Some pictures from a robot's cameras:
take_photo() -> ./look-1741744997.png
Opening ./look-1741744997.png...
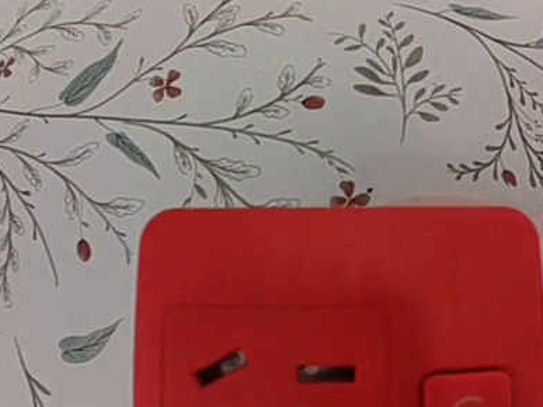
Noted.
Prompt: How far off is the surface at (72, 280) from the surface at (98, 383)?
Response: 3.8 cm

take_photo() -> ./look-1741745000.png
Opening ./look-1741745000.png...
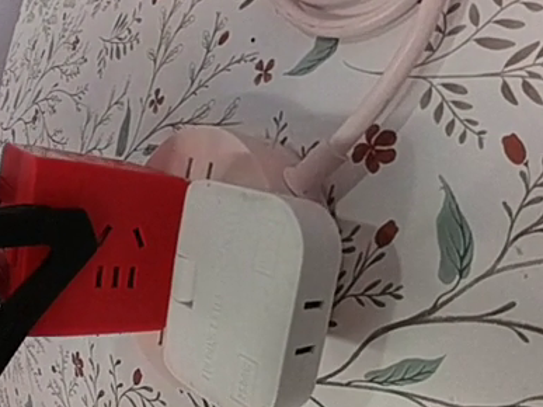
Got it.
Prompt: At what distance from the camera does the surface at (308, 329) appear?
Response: 11.9 cm

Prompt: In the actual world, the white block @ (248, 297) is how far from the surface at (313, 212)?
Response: 2.8 cm

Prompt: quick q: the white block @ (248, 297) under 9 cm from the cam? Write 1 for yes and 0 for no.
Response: 0

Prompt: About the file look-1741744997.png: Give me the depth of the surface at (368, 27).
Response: 17.7 cm

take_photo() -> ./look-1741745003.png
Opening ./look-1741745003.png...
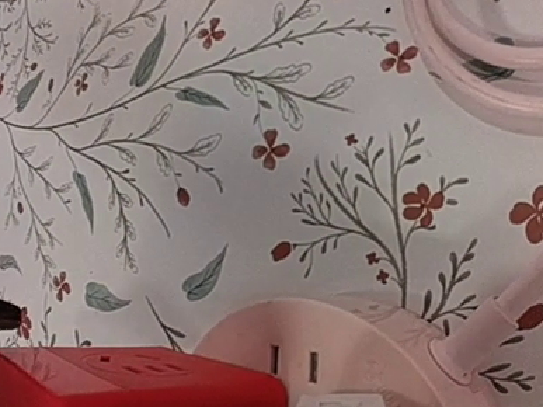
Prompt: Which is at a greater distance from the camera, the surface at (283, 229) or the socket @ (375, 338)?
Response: the surface at (283, 229)

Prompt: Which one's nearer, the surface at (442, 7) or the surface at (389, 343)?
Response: the surface at (389, 343)

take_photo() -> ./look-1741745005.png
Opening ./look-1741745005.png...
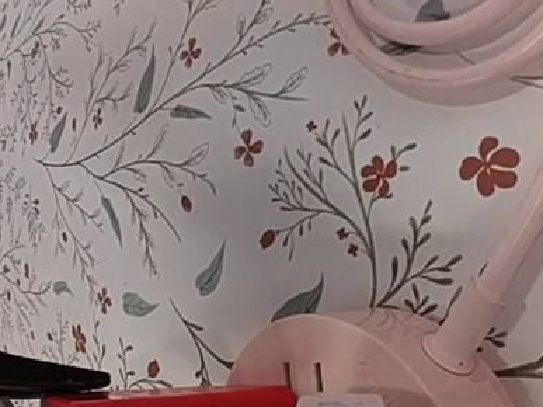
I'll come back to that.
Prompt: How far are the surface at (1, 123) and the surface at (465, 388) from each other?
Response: 44.2 cm

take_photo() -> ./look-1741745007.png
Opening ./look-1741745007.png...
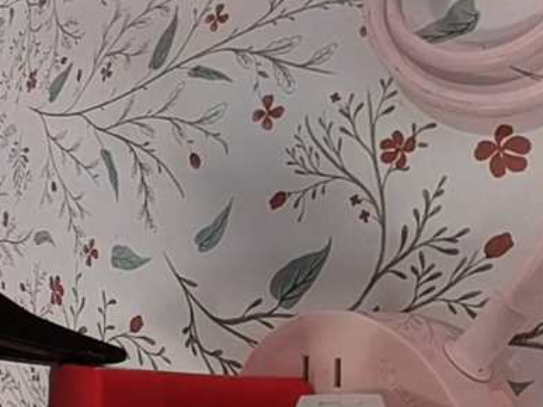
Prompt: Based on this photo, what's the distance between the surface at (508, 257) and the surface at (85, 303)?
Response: 21.7 cm

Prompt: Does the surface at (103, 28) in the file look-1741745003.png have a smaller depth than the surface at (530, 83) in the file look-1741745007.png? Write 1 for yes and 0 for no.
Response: 0

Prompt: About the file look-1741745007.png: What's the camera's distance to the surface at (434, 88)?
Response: 15.0 cm

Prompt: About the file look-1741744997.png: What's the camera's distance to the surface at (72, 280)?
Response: 16.3 cm

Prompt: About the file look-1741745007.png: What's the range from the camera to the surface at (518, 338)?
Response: 12.5 cm

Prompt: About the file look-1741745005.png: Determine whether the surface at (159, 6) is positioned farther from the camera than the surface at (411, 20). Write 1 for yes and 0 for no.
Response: 1

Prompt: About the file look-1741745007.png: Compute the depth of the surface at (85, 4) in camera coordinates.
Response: 29.6 cm

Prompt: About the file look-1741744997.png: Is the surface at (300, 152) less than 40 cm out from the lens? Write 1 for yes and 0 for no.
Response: 1

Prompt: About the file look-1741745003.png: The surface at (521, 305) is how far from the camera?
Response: 11.4 cm

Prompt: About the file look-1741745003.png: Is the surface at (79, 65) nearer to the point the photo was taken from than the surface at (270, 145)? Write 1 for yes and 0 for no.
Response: 0

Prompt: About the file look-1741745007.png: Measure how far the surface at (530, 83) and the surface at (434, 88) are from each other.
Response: 3.3 cm

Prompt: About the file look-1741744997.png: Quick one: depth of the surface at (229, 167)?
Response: 16.7 cm

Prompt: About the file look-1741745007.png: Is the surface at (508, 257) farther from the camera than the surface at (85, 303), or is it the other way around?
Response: the surface at (85, 303)

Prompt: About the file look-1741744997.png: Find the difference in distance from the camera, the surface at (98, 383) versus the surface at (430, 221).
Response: 8.7 cm

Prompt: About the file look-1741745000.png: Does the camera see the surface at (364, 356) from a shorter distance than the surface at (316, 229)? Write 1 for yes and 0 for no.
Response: 0

